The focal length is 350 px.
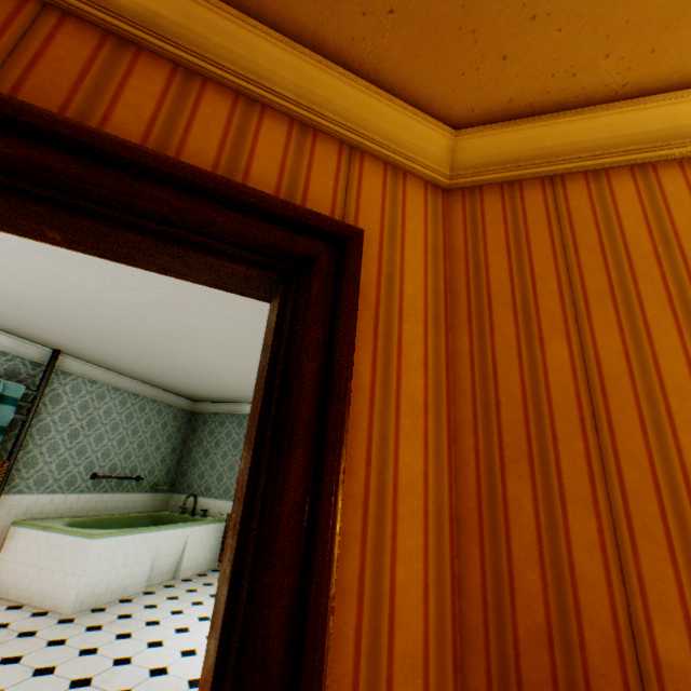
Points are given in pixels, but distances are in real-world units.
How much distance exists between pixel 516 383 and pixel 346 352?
0.65m

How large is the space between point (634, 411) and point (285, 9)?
1.76 metres

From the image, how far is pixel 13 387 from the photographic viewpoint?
4.62 meters

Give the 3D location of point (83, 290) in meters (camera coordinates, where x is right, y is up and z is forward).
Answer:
(-2.53, 0.53, 3.33)

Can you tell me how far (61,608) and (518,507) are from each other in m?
5.64

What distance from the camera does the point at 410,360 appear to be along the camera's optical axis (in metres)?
1.20

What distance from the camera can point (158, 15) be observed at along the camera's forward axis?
1.14 m

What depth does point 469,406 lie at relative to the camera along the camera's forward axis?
3.92 feet

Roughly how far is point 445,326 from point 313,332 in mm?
597

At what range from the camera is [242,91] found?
4.06 ft

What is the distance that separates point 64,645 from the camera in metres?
3.39

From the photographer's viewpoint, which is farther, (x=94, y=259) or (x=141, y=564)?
(x=141, y=564)

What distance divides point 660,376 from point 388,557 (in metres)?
1.00

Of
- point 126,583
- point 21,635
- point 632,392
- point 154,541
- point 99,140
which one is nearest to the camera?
point 99,140

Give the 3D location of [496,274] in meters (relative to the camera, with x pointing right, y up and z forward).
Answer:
(0.59, 0.28, 1.35)

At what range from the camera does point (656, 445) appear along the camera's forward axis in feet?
3.34

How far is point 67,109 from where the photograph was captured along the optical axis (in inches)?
38.4

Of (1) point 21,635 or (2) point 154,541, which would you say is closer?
(1) point 21,635

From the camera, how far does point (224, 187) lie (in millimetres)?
924

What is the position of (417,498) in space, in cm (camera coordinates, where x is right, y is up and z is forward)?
(22, -46, 105)

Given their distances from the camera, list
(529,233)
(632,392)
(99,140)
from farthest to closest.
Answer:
(529,233) → (632,392) → (99,140)

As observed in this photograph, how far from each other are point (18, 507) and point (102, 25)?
6258 mm
